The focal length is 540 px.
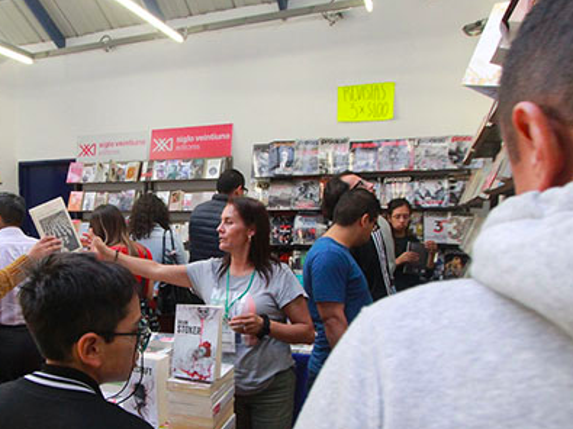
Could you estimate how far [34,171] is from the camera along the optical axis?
9048 millimetres

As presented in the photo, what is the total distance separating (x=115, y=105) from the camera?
8583 millimetres

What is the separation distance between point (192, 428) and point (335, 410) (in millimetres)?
1215

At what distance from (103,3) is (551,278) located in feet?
29.1

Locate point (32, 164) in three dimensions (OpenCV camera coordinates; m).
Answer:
(-4.47, -0.91, 8.97)

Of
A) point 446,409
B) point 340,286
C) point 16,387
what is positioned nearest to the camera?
point 446,409

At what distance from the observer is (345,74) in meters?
7.65

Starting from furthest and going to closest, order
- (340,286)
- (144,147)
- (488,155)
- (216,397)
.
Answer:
(144,147) > (488,155) > (340,286) > (216,397)

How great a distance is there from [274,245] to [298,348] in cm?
429

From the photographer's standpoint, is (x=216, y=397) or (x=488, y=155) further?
(x=488, y=155)

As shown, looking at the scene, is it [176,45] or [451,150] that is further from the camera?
[176,45]

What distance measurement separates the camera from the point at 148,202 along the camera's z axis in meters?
4.32

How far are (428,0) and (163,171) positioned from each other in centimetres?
402

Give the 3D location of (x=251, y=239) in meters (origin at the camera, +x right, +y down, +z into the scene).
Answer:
(-0.17, 0.12, 2.46)

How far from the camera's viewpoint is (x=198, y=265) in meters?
2.56

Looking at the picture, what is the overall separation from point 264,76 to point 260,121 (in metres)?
0.63

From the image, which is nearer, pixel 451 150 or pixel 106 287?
pixel 106 287

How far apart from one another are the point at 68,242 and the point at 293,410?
1407 mm

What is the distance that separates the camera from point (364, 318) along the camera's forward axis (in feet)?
1.71

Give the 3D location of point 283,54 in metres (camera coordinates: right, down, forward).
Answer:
(-0.11, -2.20, 7.89)

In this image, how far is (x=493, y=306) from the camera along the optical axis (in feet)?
1.56

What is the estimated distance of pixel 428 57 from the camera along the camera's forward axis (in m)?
7.40

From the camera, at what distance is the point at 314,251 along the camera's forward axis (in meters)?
2.63
